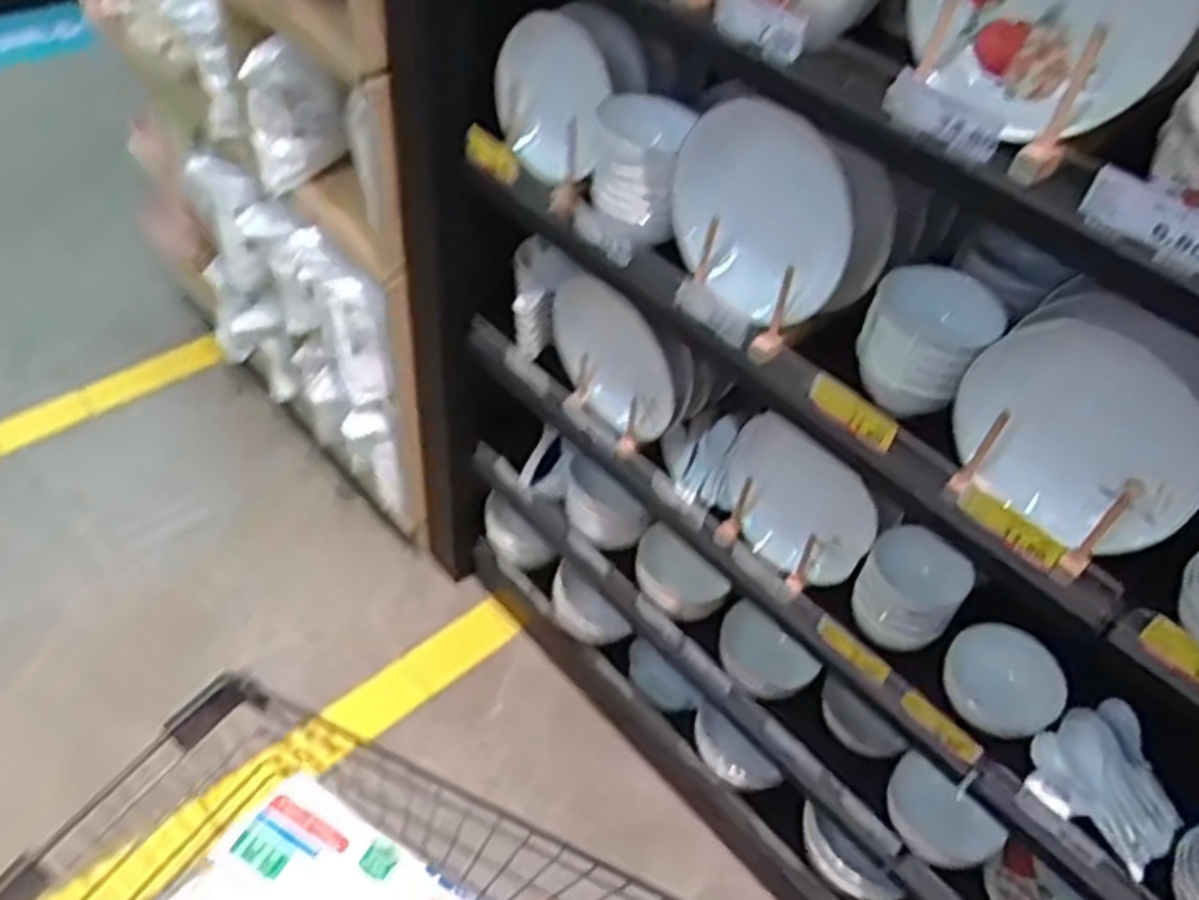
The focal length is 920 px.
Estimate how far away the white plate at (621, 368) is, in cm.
121.3
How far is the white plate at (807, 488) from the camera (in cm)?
110.6
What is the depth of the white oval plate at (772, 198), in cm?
91.0
